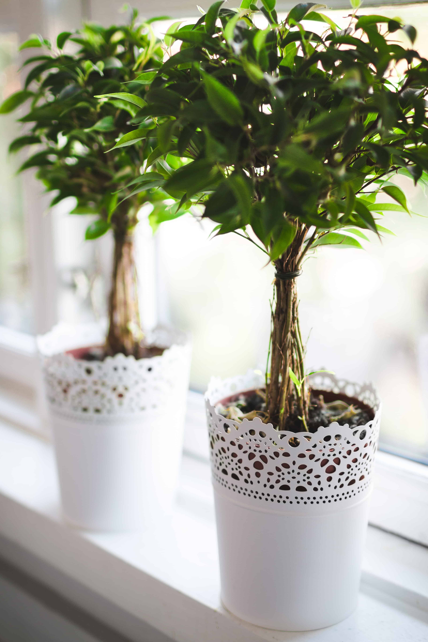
Q1. Let's figure out how wide the braided tree trunk at [286, 344] is.
A1. 2.2 centimeters

Q2. I'm wondering whether the white lace planter at [290, 511] is less wide than 6.9 centimeters. (Y/N)
A2. N

Q3. how long is the braided tree trunk at [286, 344]
A3. 15.3 centimeters

